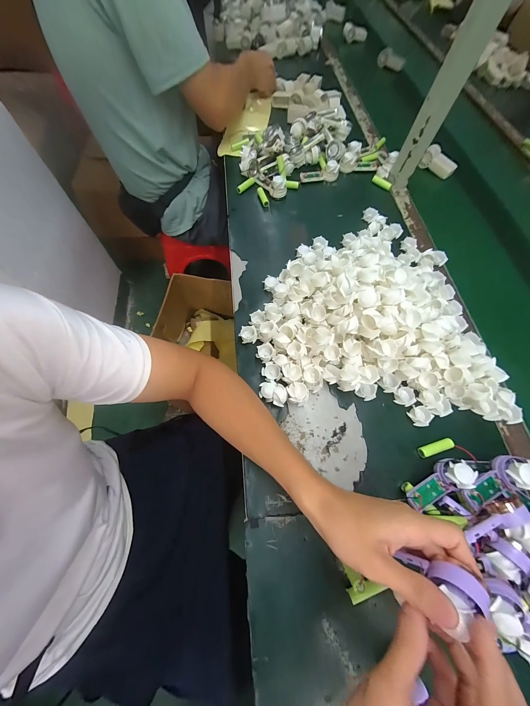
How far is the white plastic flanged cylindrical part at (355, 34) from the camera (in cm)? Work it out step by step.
Endpoints: (342, 32), (367, 32)
Real size ≈ 9.1 cm
Size in the image = 367 - 342 = 25 px
Focal length ≈ 240 px
Depth = focal length * real size / size in the image = 240 * 9.1 / 25 = 87.4 cm
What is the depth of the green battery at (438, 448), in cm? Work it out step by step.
Endpoints: (418, 454), (453, 441)
Real size ≈ 5.5 cm
Size in the image = sqrt((453 - 418)^2 + (454 - 441)^2) = 37 px
Depth = focal length * real size / size in the image = 240 * 5.5 / 37 = 35.7 cm
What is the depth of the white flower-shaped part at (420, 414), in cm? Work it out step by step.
Endpoints: (412, 407), (429, 425)
Real size ≈ 3.8 cm
Size in the image = sqrt((429 - 412)^2 + (425 - 407)^2) = 25 px
Depth = focal length * real size / size in the image = 240 * 3.8 / 25 = 36.5 cm
